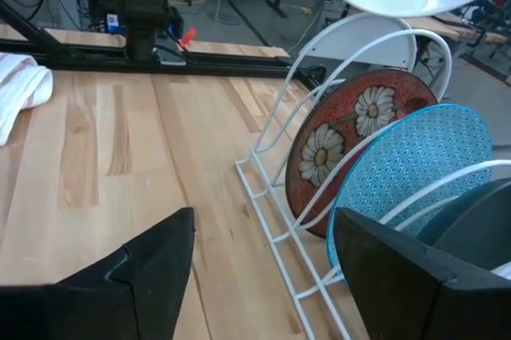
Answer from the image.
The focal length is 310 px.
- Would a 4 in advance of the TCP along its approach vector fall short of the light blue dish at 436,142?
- yep
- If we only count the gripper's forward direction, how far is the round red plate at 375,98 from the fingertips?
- 25.0 cm more.
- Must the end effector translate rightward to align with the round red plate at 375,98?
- yep
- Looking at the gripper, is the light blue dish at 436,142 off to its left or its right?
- Easy: right.
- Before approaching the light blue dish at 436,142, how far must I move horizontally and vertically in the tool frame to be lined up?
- You'd move 16.9 cm right and 2.3 cm down.
